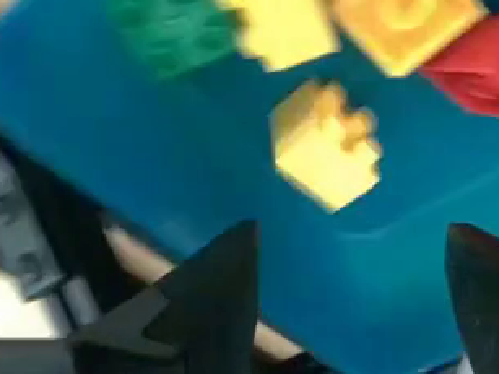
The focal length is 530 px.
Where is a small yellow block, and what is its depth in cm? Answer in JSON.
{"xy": [325, 147], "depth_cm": 17.0}
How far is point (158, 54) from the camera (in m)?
0.153
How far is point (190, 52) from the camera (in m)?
0.155
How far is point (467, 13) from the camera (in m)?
0.150
